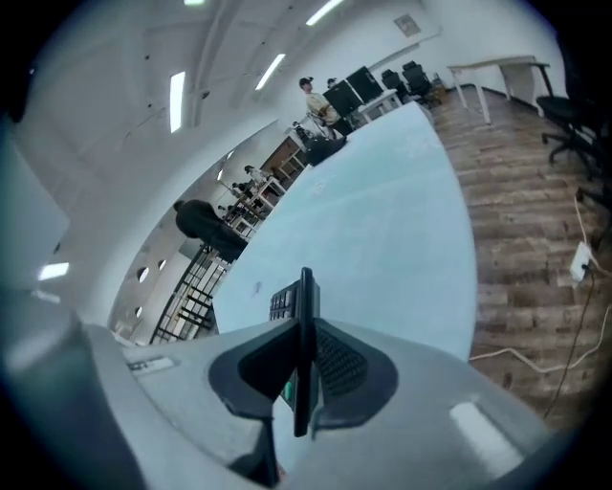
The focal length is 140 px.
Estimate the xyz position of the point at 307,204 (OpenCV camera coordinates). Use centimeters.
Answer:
(-0.1, -13.5, 45.1)

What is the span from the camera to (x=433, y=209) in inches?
5.36

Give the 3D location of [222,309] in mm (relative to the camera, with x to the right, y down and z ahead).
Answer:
(-294, 218, 428)

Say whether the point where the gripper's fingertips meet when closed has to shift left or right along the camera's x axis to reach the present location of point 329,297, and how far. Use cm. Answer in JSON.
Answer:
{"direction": "right", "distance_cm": 3.5}

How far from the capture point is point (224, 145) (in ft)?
10.161

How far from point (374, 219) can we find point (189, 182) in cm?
396.2

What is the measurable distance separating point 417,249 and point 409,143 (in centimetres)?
29.5

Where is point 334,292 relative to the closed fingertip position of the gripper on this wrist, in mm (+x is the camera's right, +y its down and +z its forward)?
(40, 6, 70)

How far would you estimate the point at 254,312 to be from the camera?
0.278 meters

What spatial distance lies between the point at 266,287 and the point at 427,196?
0.334 meters

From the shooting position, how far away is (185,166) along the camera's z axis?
8.262ft

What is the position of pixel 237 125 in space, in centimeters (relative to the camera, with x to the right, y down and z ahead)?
(-209.6, -359.5, 329.2)

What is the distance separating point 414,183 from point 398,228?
0.090 metres

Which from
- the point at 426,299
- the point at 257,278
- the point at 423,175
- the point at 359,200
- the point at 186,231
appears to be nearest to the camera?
the point at 426,299

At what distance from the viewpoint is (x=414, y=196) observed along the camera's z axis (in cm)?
16.7

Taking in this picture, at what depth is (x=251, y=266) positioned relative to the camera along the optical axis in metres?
0.461

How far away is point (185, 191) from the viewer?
2.588m

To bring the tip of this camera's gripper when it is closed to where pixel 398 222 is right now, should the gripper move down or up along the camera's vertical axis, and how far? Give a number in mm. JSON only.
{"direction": "up", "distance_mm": 84}

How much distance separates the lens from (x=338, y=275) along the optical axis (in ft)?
0.618

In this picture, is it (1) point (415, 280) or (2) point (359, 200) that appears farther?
(2) point (359, 200)

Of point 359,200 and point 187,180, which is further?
point 187,180

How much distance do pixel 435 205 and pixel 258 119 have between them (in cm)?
575.2

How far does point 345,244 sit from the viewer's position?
21.5 cm

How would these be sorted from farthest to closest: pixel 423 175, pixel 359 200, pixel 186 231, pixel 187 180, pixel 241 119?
pixel 241 119 > pixel 187 180 > pixel 186 231 > pixel 359 200 > pixel 423 175

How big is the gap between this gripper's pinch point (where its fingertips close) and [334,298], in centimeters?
7.7

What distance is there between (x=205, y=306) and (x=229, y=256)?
1.281 meters

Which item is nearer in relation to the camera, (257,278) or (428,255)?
(428,255)
